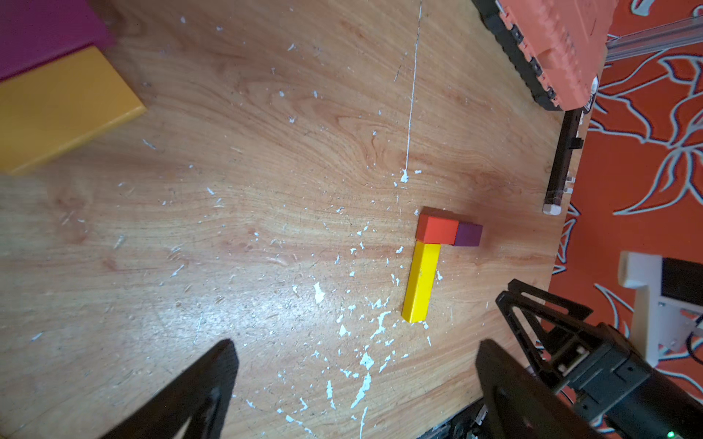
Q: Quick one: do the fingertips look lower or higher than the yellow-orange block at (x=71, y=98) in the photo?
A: The fingertips are lower in the photo.
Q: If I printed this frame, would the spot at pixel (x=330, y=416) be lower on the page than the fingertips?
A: Yes.
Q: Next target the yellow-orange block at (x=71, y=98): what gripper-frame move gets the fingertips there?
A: The hand-frame displacement from the fingertips to the yellow-orange block at (x=71, y=98) is 13.1 cm left, 8.1 cm up and 6.1 cm forward.
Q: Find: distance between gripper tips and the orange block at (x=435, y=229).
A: From the fingertips, the distance to the orange block at (x=435, y=229) comes to 21.4 cm.
